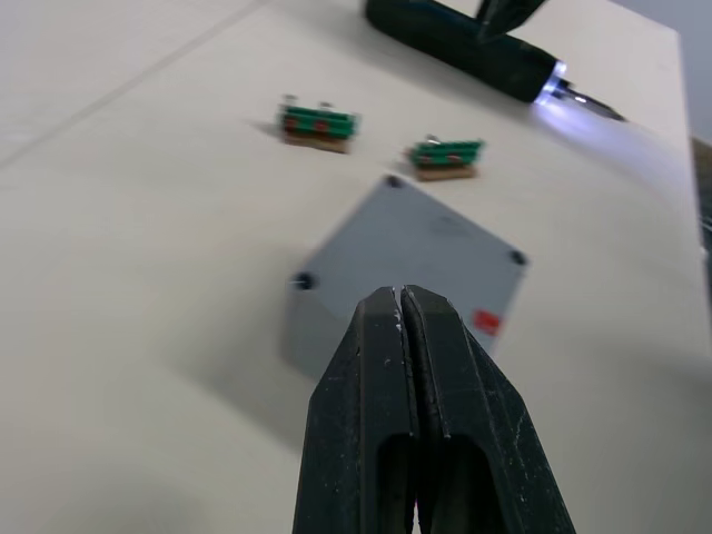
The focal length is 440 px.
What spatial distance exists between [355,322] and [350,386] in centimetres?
1.6

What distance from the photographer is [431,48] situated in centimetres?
35.5

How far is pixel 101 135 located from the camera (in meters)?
0.233

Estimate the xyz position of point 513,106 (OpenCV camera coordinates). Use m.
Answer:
(0.128, -0.131, 0.355)

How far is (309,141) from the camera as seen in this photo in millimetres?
266

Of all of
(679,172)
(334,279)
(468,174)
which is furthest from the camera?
(679,172)

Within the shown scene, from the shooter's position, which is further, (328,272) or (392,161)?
(392,161)

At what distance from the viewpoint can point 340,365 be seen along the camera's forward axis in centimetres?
6.9

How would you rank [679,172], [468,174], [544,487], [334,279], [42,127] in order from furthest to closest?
[679,172] → [468,174] → [42,127] → [334,279] → [544,487]

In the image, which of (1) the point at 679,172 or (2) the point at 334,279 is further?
(1) the point at 679,172

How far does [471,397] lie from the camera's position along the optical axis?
61 millimetres

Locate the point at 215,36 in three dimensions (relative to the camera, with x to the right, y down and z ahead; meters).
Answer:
(-0.102, -0.166, 0.312)

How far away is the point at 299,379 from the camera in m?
0.178

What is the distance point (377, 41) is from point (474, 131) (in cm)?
11.8

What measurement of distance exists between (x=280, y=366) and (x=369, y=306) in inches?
4.35

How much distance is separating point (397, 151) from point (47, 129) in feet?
0.650

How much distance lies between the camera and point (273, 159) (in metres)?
0.253

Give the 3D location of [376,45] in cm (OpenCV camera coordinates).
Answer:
(1.6, -18.1, 35.5)

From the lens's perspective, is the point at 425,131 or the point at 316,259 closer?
the point at 316,259

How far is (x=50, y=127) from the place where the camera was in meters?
0.228

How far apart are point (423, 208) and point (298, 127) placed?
0.373ft

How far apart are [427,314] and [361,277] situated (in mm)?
83

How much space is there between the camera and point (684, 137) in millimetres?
399
